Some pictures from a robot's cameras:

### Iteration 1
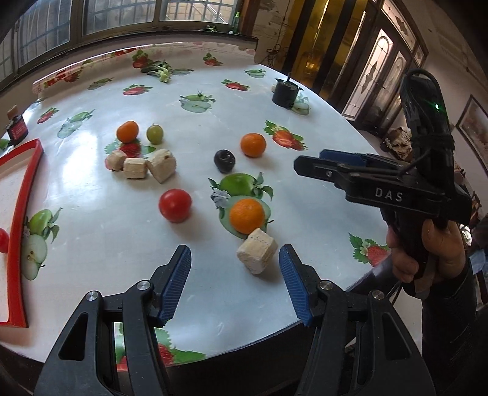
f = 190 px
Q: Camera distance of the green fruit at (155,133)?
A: 9.2 in

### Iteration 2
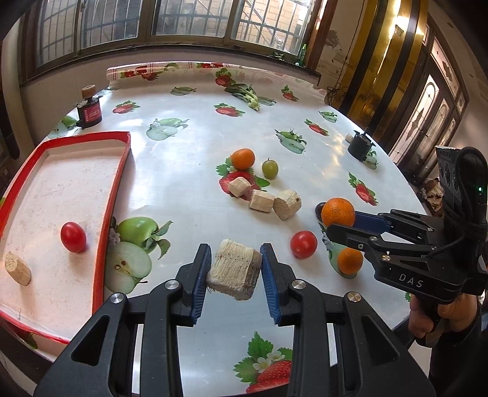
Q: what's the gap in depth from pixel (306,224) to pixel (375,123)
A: 34.9 in

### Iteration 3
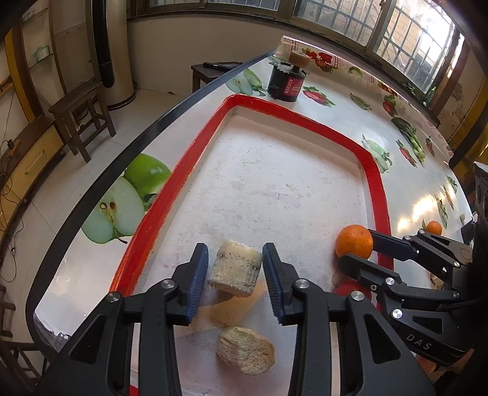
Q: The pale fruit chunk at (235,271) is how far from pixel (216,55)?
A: 61.4 in
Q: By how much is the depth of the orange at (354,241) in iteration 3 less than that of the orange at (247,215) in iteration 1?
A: 1.7 in
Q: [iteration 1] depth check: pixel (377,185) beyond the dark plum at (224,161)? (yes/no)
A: no
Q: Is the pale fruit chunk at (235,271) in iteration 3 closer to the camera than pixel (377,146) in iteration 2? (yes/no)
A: yes
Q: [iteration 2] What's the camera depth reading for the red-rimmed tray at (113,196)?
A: 7.2 in
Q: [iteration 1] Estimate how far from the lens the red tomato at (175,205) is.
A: 6.5 in
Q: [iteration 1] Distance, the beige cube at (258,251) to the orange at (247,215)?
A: 1.4 in
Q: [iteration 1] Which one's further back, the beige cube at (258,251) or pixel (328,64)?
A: pixel (328,64)
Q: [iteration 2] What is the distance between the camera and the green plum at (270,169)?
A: 10.7 in
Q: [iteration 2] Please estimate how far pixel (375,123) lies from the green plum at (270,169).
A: 59.5 in
